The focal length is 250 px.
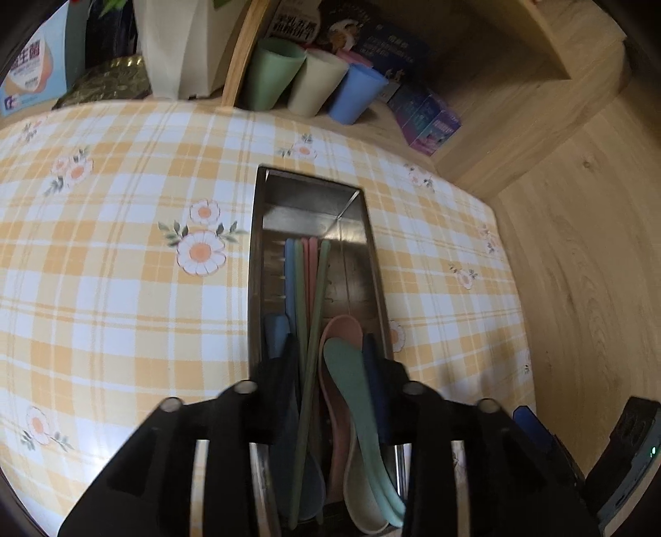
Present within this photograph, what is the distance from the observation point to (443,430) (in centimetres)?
5.6

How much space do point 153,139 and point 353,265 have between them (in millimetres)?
247

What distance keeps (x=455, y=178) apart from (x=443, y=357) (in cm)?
35.3

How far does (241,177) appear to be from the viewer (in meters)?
0.220

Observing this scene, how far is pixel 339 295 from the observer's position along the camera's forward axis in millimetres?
213

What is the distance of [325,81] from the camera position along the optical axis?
28.9cm

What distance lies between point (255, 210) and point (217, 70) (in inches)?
10.52

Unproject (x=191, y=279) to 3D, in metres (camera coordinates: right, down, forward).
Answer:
(-0.100, 0.003, 0.166)

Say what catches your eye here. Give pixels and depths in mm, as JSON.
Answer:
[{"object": "slim green chopstick", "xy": [313, 331], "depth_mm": 178}, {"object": "long steel tray", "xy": [257, 248], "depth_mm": 154}]

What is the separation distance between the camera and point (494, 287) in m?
0.350

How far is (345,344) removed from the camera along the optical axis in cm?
17.2

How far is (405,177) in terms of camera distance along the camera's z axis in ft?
1.140

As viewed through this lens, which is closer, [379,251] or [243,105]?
[379,251]

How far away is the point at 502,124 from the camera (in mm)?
313

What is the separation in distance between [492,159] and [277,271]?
1.418 feet

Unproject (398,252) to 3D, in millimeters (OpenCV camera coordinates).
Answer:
(77, -24, 271)

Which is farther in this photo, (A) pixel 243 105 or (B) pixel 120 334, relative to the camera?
(A) pixel 243 105

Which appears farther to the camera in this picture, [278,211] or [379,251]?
[379,251]
